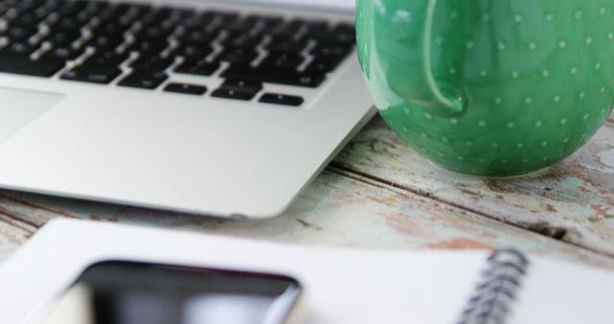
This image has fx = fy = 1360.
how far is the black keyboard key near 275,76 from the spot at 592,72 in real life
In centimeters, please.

about 13.8 cm

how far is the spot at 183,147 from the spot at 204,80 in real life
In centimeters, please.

about 5.9 cm

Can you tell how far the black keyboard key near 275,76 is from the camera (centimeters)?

about 51.9 cm

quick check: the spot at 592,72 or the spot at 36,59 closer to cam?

the spot at 592,72

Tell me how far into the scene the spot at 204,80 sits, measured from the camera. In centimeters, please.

about 52.2 cm

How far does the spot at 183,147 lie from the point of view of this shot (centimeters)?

about 46.9 cm

